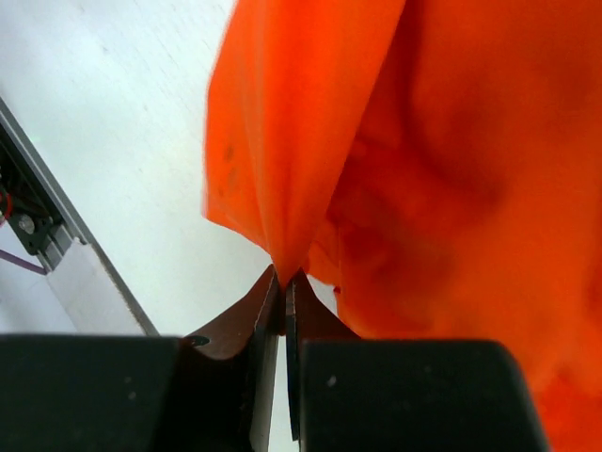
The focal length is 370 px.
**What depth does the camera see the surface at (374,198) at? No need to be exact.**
19cm

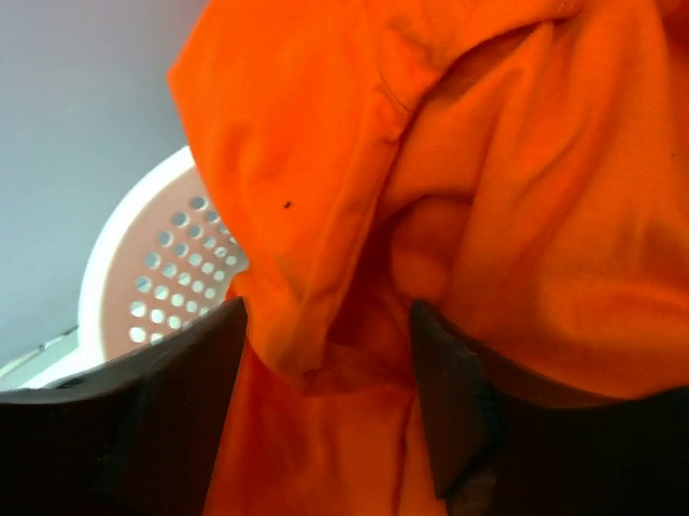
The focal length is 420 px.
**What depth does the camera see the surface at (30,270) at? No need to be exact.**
23cm

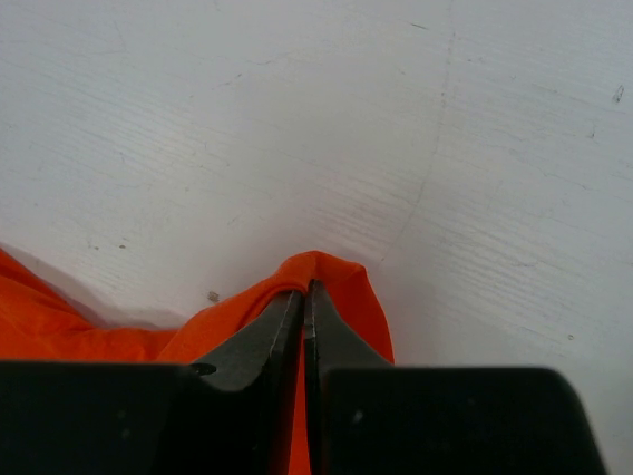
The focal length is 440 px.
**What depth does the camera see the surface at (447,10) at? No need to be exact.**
19cm

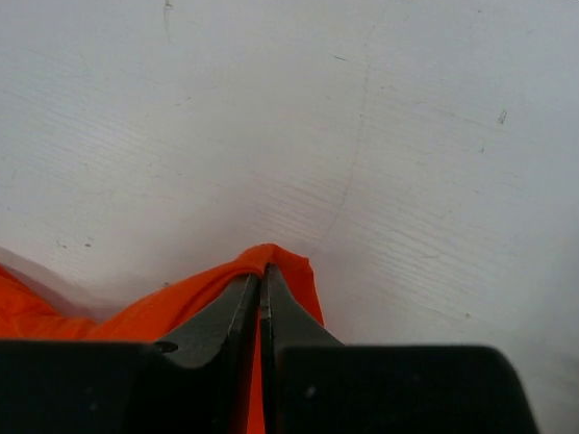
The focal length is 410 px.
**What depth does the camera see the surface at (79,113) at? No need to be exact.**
24cm

